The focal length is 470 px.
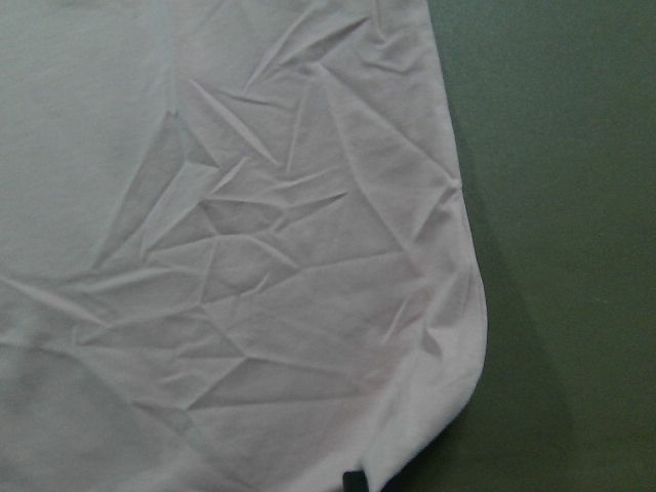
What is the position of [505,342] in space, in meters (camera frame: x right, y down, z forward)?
(0.066, 0.037, 0.178)

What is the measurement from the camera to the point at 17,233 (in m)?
0.20

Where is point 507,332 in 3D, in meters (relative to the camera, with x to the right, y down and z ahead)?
(0.067, 0.033, 0.179)

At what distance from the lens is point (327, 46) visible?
197 mm

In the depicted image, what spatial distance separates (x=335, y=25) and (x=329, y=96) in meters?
0.03

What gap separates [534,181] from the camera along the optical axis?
0.603 ft

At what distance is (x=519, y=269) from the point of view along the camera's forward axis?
0.18 m

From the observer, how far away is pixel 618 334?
175 millimetres

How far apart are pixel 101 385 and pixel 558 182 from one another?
19.6 cm

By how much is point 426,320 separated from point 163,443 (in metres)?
0.11

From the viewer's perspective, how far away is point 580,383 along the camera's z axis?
17.5 centimetres

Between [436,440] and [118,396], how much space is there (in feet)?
0.41

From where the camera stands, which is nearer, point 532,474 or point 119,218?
point 532,474

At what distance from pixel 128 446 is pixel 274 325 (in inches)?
2.93

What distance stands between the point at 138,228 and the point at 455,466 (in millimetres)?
155

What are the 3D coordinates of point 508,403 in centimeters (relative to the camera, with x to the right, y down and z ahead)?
(6.7, 5.9, 17.6)

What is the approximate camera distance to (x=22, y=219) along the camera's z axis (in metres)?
0.20

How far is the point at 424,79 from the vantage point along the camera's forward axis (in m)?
0.19

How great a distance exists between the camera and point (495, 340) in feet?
0.59

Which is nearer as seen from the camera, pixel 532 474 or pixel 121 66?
pixel 532 474

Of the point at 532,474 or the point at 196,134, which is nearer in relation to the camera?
the point at 532,474
